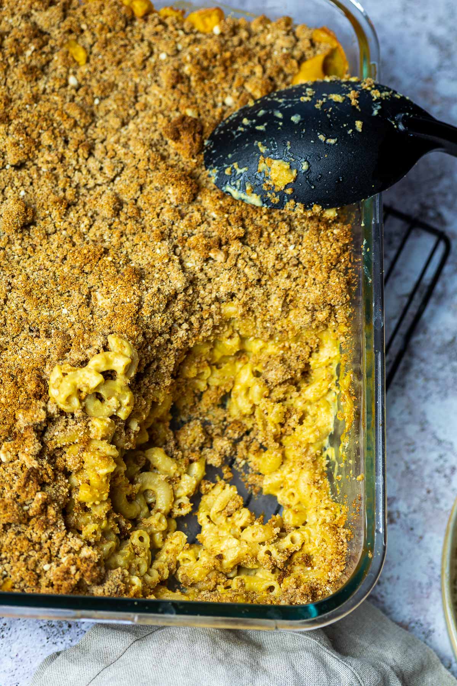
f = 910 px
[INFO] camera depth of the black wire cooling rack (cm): 50.5
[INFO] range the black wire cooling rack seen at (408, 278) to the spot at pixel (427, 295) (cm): 1.4
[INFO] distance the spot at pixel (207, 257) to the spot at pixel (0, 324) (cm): 9.6
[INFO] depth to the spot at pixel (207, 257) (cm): 41.1
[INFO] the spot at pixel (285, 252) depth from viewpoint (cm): 41.7
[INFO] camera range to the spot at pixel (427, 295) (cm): 49.8
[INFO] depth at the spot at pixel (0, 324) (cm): 39.3
